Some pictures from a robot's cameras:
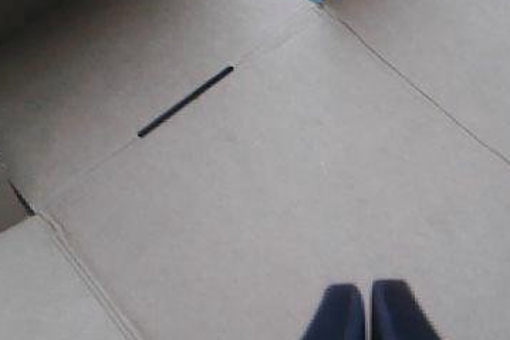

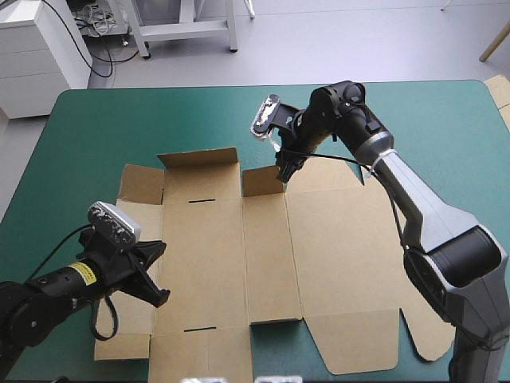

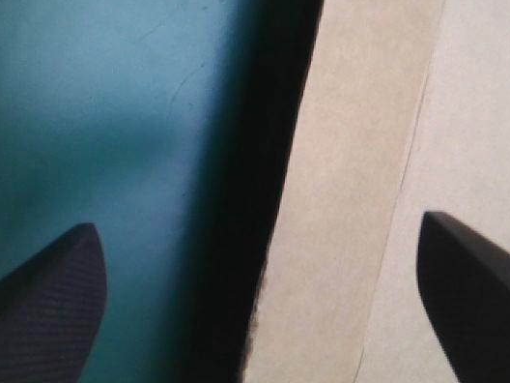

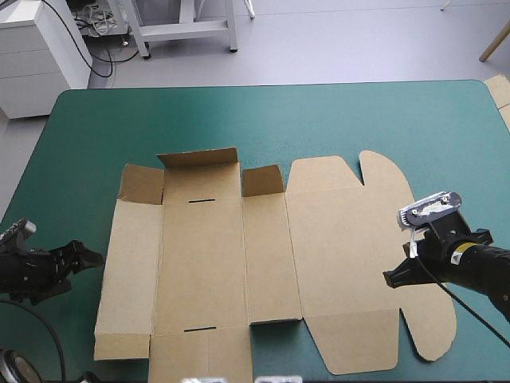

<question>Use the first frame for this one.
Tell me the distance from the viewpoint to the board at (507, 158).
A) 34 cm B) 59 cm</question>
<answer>A</answer>
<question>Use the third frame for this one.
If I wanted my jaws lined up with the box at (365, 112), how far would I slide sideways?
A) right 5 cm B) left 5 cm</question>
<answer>A</answer>
